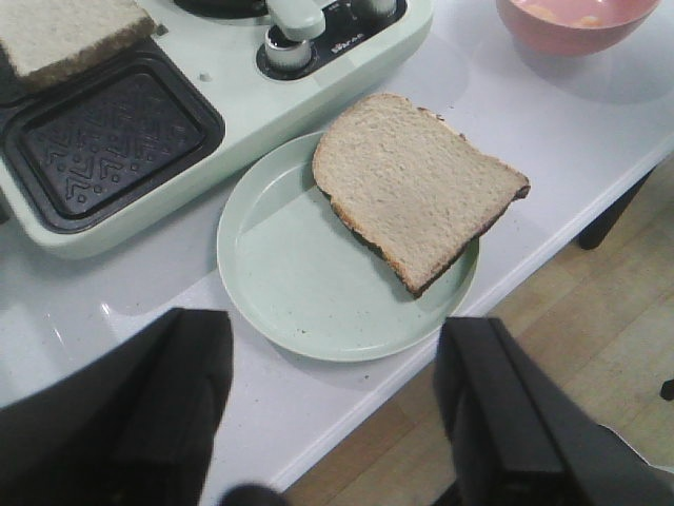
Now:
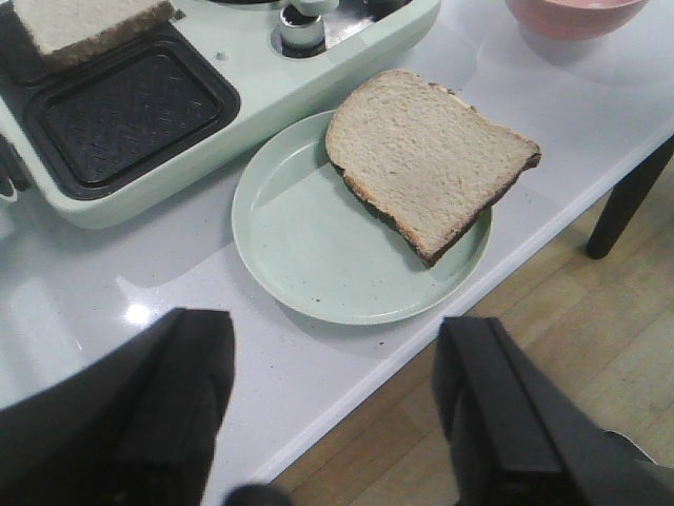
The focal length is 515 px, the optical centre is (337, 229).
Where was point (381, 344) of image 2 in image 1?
[366, 377]
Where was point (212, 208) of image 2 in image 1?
[196, 233]
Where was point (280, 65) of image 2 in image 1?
[265, 88]
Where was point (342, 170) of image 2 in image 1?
[329, 196]
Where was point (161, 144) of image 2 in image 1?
[143, 173]
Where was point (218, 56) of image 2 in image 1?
[202, 77]
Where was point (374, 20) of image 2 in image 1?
[363, 38]
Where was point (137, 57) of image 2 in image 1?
[118, 76]
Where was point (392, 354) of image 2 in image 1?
[377, 389]
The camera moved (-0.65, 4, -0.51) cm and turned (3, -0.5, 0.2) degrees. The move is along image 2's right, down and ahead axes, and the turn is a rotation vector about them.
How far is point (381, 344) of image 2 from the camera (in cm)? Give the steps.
Same point in image 1: (366, 377)
Lens distortion: small
Without the rotation = (366, 377) rotated by (-3, 0.5, -0.2) degrees = (372, 407)
Disparity in y = 407 - 344 = 63 px
Pixels from centre = 407 - 229 = 178 px
Depth = (focal length * move down - pixels from centre * move ahead) / disparity = (515 * 4 - 178 * (-0.51)) / 63 = (2060 - (-90.78)) / 63 = 2150.78 / 63 = 34.1 cm
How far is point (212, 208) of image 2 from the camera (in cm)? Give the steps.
Same point in image 1: (196, 233)
Lens distortion: small
Without the rotation = (196, 233) rotated by (-3, 0.5, -0.2) degrees = (201, 260)
Disparity in y = 260 - 208 = 52 px
Pixels from centre = 260 - 229 = 31 px
Depth = (focal length * move down - pixels from centre * move ahead) / disparity = (515 * 4 - 31 * (-0.51)) / 52 = (2060 - (-15.81)) / 52 = 2075.81 / 52 = 39.9 cm
